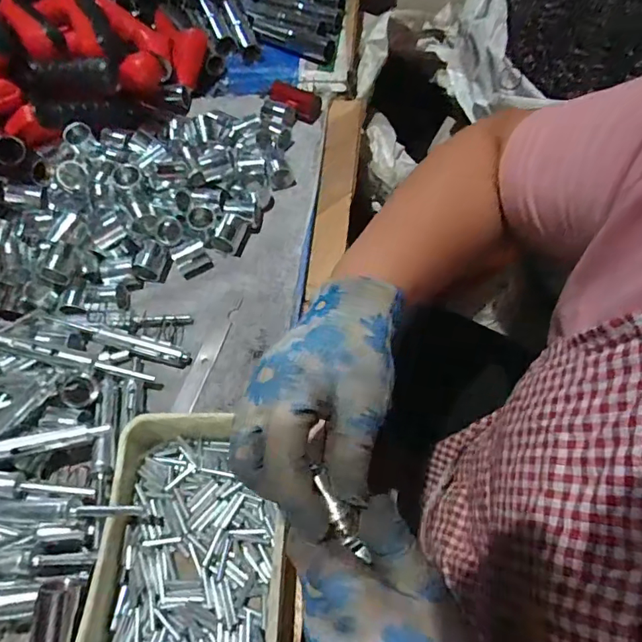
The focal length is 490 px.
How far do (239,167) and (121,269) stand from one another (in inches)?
6.77

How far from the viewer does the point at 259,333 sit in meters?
0.47

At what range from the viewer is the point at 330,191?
1.862 feet

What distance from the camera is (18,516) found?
0.37m

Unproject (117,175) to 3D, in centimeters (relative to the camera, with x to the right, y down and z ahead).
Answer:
(-21.0, -15.0, 50.7)

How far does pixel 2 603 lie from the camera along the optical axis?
0.34 meters

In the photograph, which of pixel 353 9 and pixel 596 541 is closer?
pixel 596 541

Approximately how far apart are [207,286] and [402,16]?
535 mm

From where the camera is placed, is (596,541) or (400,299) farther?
(400,299)

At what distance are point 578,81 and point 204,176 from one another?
1.485ft

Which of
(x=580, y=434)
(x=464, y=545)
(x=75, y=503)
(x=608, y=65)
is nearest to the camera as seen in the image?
(x=580, y=434)

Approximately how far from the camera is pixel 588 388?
268mm

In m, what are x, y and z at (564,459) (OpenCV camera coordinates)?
(0.133, 0.076, 0.268)

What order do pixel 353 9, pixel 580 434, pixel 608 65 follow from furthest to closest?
1. pixel 353 9
2. pixel 608 65
3. pixel 580 434

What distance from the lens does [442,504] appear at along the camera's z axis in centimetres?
48.3

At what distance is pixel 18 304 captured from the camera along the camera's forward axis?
48.8 cm

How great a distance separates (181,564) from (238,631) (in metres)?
0.06

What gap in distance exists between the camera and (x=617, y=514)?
0.23 meters

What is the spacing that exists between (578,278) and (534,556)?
16.3 cm

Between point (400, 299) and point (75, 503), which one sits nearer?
point (400, 299)

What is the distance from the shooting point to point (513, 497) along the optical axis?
0.30 metres

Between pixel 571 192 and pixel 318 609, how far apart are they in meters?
0.28

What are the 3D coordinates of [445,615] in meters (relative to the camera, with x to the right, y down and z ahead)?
(0.059, 0.139, 0.232)
